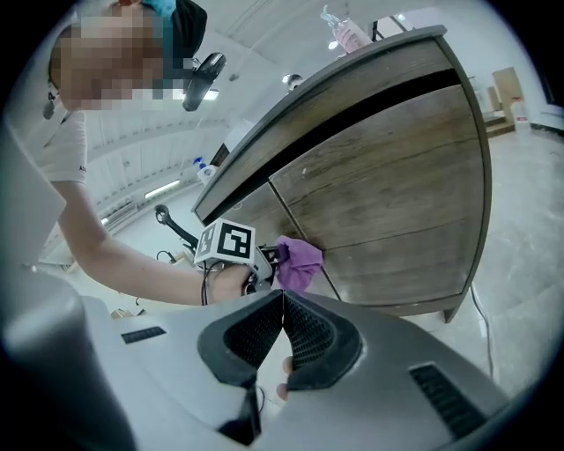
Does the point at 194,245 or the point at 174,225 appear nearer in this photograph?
the point at 174,225

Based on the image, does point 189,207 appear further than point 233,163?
Yes

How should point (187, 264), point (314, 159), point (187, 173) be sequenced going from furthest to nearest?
point (187, 173)
point (187, 264)
point (314, 159)

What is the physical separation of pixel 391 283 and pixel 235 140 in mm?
4150

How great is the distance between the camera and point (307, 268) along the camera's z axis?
286 mm

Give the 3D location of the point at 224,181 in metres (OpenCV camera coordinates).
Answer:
(-0.147, -0.111, 0.311)

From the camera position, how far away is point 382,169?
162 mm

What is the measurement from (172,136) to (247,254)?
11.854ft

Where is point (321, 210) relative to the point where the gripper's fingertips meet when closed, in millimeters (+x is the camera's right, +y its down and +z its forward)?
(80, -81, 141)

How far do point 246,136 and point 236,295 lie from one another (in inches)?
11.03

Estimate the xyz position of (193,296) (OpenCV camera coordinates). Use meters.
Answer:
(-0.136, 0.108, 0.167)

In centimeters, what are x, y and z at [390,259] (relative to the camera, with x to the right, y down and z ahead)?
(22.2, 6.9, 22.7)

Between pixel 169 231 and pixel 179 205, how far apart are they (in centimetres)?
98.0

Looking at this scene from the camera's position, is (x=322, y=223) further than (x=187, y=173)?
No

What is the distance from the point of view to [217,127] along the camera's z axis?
2.64 m

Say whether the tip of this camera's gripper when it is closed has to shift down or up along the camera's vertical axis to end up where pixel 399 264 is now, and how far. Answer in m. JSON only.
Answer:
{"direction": "down", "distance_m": 0.029}

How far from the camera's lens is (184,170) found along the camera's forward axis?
3.35 m

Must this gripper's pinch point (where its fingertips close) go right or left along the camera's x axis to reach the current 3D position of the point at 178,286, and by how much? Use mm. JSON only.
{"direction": "left", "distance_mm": 153}

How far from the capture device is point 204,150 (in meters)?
3.49

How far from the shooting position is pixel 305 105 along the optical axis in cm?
15.5

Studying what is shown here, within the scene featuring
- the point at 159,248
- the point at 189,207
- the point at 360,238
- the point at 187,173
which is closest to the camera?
the point at 360,238

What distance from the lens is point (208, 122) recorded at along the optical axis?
96.74 inches

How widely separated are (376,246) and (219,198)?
1.311 feet

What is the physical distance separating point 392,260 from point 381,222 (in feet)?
0.32

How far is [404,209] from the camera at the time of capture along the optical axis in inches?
6.77

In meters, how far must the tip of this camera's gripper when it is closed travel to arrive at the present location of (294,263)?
0.18

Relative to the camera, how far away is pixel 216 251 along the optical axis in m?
0.17
